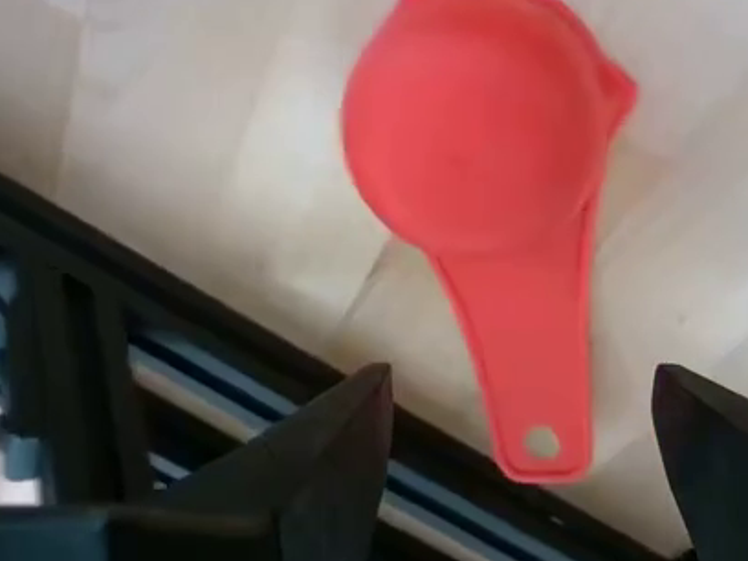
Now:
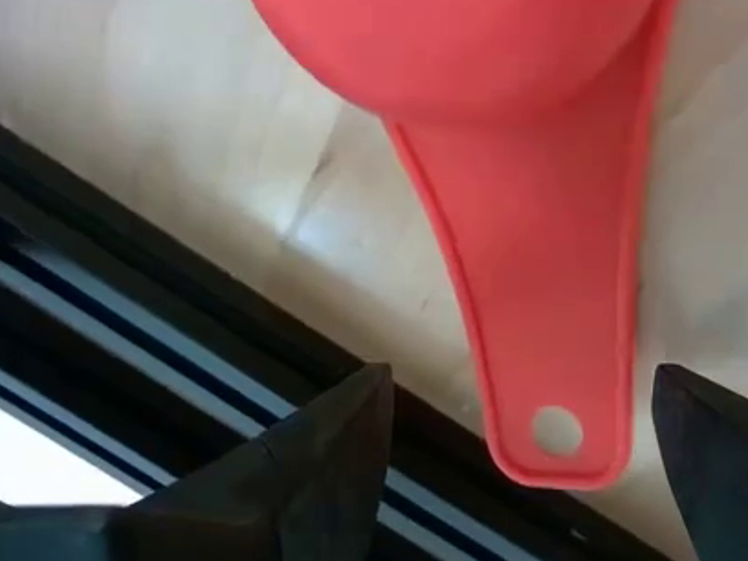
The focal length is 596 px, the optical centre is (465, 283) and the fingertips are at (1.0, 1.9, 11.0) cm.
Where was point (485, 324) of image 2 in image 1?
[491, 372]
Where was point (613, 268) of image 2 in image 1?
[575, 330]
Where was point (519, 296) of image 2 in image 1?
[514, 351]
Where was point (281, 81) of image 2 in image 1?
[348, 218]
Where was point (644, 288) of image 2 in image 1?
[595, 344]
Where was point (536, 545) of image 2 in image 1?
[533, 528]
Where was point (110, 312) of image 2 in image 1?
[212, 377]
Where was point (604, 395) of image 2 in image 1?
[573, 416]
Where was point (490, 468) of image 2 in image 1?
[492, 471]
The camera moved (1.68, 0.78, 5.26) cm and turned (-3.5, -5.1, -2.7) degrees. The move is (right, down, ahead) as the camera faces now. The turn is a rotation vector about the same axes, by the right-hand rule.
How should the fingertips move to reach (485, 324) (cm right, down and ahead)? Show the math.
In image 1: (491, 372)
Lens distortion: small
With the camera's turn undone = (491, 372) rotated by (3.5, 5.1, 2.7) degrees = (541, 338)
Parallax in x = 541 − 485 = 56 px
Pixels from centre = 541 − 465 = 76 px
Depth = (focal length × move right − pixels from centre × move ahead) ÷ parallax = (596 × 1.68 − 76 × 5.26) ÷ 56 = (1001.28 − 399.76) ÷ 56 = 601.52 ÷ 56 = 10.7 cm
Right of the camera = (x − centre x) × depth ÷ focal length = (485 − 465) × 10.7 ÷ 596 = 0.4 cm
Down from the camera = (y − centre y) × depth ÷ focal length = (324 − 283) × 10.7 ÷ 596 = 0.7 cm
From the fingertips = (right, down, depth) − fingertips = (0.4, 0.7, 10.7) − (1.0, 1.9, 11.0) = (-0.6, -1.2, -0.3) cm
Between the fingers? maybe
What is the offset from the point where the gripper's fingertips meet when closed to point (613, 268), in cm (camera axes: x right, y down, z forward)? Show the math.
In image 1: (575, 330)
Lens distortion: small
With the camera's turn undone = (575, 330) rotated by (3.5, 5.1, 2.7) degrees = (629, 301)
Parallax in y = 301 − 268 = 33 px
Pixels from centre = 301 − 283 = 18 px
Depth = (focal length × move down − pixels from centre × move ahead) ÷ parallax = (596 × 0.78 − 18 × 5.26) ÷ 33 = (464.88 − 94.68) ÷ 33 = 370.2 ÷ 33 = 11.2 cm
Right of the camera = (x − centre x) × depth ÷ focal length = (613 − 465) × 11.2 ÷ 596 = 2.8 cm
Down from the camera = (y − centre y) × depth ÷ focal length = (268 − 283) × 11.2 ÷ 596 = -0.3 cm
From the fingertips = (right, down, depth) − fingertips = (2.8, -0.3, 11.2) − (1.0, 1.9, 11.0) = (1.8, -2.2, 0.2) cm
Between the fingers? no
